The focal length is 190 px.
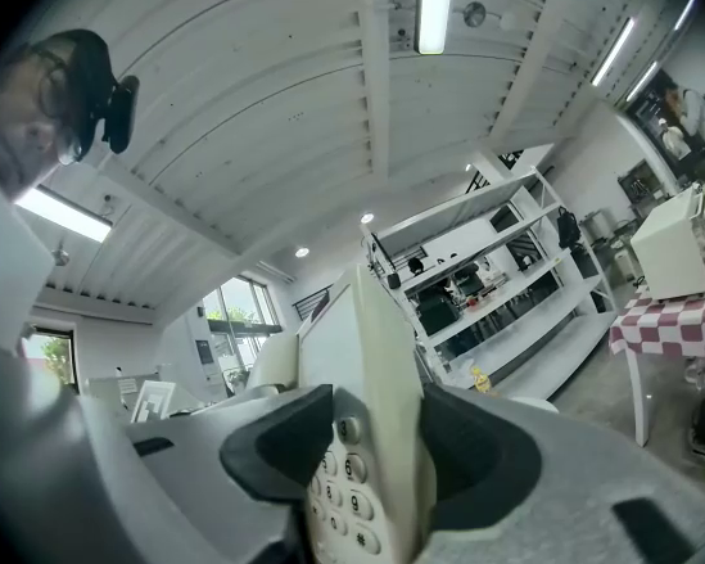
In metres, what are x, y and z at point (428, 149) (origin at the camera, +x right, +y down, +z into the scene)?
(0.948, -1.745, 2.132)

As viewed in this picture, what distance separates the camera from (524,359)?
1.495 m

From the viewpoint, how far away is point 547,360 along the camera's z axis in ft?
4.003

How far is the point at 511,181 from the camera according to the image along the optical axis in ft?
4.526

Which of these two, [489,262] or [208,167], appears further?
[489,262]

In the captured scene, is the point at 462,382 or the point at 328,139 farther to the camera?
the point at 328,139

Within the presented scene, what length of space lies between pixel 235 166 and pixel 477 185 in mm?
6430

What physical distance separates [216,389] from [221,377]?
315 millimetres

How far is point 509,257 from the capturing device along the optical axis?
11.514 feet

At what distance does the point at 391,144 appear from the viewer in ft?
6.226

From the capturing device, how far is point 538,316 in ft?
4.312

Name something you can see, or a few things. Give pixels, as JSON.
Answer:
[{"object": "keys", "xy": [335, 492]}]

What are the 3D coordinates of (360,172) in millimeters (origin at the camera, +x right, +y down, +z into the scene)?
(73, -1305, 2145)

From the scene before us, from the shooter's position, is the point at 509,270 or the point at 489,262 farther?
the point at 489,262

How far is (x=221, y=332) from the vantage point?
163.56 inches

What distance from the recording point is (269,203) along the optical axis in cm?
199.4

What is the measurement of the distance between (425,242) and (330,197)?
1.221 meters

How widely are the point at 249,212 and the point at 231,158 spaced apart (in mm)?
687
